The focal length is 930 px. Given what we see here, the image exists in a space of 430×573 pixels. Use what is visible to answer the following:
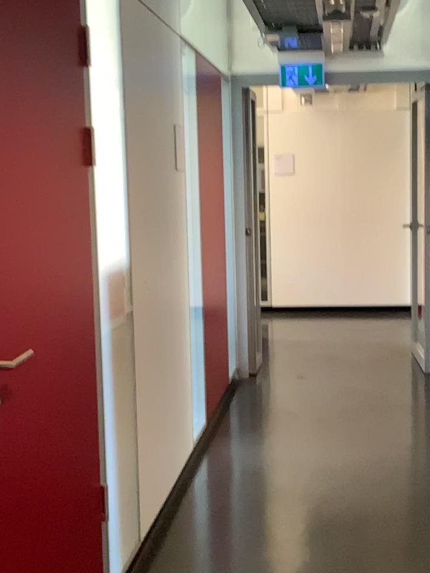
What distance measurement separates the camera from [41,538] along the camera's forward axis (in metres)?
2.46

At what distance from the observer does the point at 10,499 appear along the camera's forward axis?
88.2 inches

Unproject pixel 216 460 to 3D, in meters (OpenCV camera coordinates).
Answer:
(0.01, 0.90, 4.86)

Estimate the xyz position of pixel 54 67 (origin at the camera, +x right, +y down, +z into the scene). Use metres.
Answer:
(-0.44, -0.60, 2.59)

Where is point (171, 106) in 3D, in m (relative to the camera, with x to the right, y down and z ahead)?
(-0.20, -0.85, 4.44)

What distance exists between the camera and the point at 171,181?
4.43 m

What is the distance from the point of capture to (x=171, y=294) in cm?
441

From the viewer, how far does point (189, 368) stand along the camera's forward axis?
4817 millimetres

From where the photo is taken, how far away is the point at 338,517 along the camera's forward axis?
13.0 ft

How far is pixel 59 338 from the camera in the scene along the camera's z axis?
265cm

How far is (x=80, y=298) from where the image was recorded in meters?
2.88

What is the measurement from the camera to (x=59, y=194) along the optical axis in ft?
8.64
